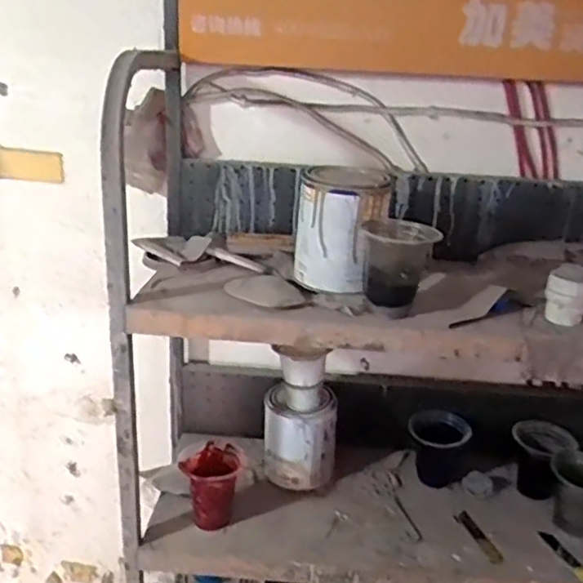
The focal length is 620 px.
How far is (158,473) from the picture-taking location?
95.1cm

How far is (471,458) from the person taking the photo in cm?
101.4

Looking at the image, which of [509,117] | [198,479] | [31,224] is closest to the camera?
[198,479]

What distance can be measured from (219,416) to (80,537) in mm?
472

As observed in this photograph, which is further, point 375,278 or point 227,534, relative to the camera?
point 227,534

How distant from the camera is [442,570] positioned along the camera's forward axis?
0.816m

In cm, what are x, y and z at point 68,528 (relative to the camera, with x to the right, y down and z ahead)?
(-45.5, 48.3, 127.0)

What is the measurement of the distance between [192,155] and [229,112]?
0.281ft

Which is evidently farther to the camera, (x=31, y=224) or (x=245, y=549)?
(x=31, y=224)

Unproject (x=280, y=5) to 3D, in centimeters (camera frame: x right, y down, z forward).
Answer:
(-1.5, -38.1, 83.1)

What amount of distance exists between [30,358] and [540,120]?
3.111 ft

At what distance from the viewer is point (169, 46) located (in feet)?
2.814

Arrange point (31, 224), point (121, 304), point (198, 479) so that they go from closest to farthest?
point (121, 304), point (198, 479), point (31, 224)

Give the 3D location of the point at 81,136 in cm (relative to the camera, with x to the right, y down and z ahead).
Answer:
(-32.8, -24.2, 97.3)

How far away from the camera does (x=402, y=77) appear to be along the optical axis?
0.908 meters

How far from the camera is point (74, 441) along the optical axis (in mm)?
1189

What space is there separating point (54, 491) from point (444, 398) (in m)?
0.781

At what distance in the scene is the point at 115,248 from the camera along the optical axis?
2.217ft

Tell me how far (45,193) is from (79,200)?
57 mm

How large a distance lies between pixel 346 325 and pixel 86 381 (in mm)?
634

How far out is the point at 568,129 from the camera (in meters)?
0.932

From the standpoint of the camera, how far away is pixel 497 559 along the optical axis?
0.842 meters

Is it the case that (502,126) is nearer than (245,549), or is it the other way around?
(245,549)
